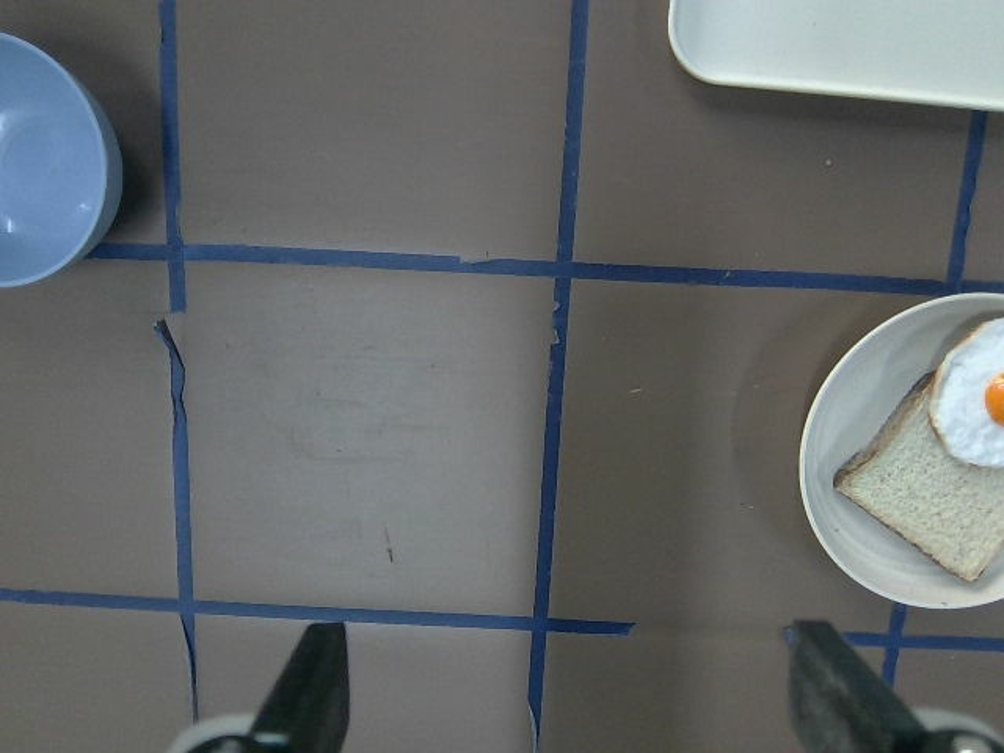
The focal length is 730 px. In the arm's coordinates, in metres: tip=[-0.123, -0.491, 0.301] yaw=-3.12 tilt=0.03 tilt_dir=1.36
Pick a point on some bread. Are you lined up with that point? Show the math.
Bread: pixel (943, 502)
Going straight down, the gripper lands at: (531, 403)
Error right in the picture ≈ 0.255 m
Error up in the picture ≈ -0.065 m
Picture right, in the arm's axes = (cos(yaw), sin(yaw)) = (cos(-3.12), sin(-3.12)) = (-1.000, -0.022)
Picture up, in the arm's axes = (-sin(yaw), cos(yaw)) = (0.022, -1.000)
Move = error right × picture right + error up × picture up = 0.255 × (-1.000, -0.022) + (-0.065) × (0.022, -1.000) = (-0.256, 0.059) m
Goal = tip + move = (-0.123, -0.491) + (-0.256, 0.059) = (-0.379, -0.432) m
Distance to move = √((-0.256)² + 0.059²) = 0.263 m
Lined up (within 0.02 m)? 0.263 ≥ 0.02, so no
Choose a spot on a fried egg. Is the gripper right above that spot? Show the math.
Fried egg: pixel (967, 399)
Going straight down, the gripper lands at: (531, 403)
Error right in the picture ≈ 0.258 m
Error up in the picture ≈ 0.002 m
Picture right, in the arm's axes = (cos(yaw), sin(yaw)) = (cos(-3.12), sin(-3.12)) = (-1.000, -0.022)
Picture up, in the arm's axes = (-sin(yaw), cos(yaw)) = (0.022, -1.000)
Move = error right × picture right + error up × picture up = 0.258 × (-1.000, -0.022) + 0.002 × (0.022, -1.000) = (-0.258, -0.008) m
Goal = tip + move = (-0.123, -0.491) + (-0.258, -0.008) = (-0.381, -0.499) m
Distance to move = √((-0.258)² + (-0.008)²) = 0.258 m
Lined up (within 0.02 m)? 0.258 ≥ 0.02, so no
